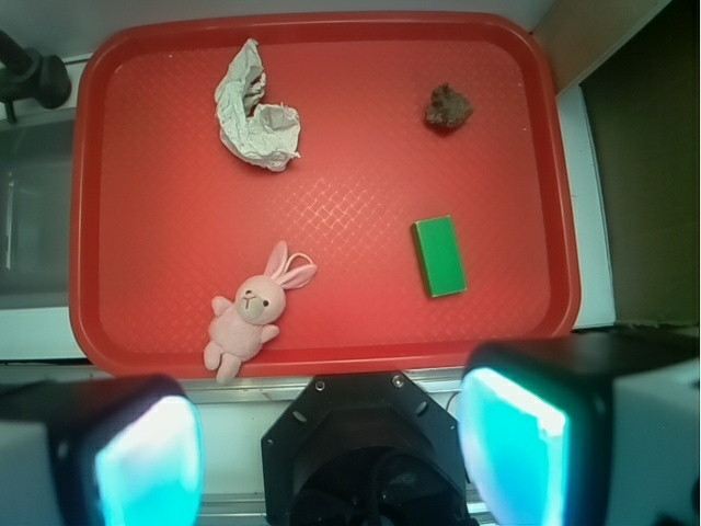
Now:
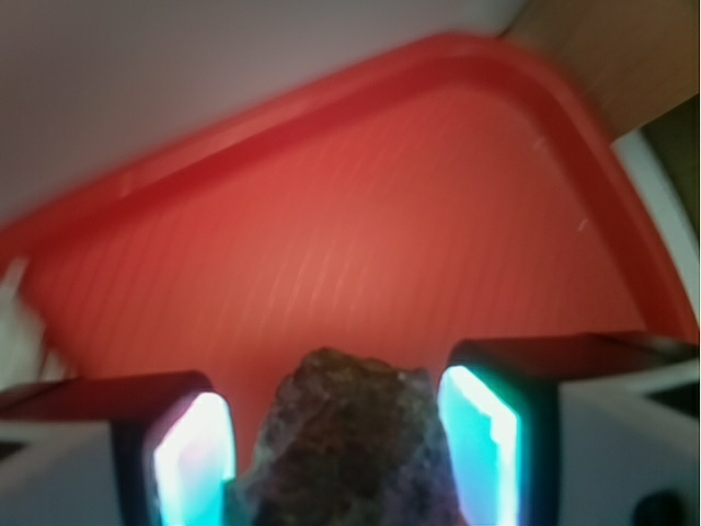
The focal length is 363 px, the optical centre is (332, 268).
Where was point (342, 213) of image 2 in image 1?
[409, 75]
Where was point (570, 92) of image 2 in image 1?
[544, 63]
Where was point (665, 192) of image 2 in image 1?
[589, 144]
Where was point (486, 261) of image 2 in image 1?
[470, 125]
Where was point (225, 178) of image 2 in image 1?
[363, 38]
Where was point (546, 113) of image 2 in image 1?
[529, 71]
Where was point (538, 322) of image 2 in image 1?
[484, 165]
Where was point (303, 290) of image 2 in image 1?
[377, 100]
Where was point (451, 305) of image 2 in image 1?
[444, 137]
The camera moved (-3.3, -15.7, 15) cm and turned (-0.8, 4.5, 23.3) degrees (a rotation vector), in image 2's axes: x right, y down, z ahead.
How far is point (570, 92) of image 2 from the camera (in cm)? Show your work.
Match in image 1: (544, 63)
Lens distortion: too large to triangulate
Depth by eye ≈ 15.6 cm
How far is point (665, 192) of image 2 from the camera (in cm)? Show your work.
Match in image 1: (589, 144)
Lens distortion: too large to triangulate
Depth by eye ≈ 17.8 cm
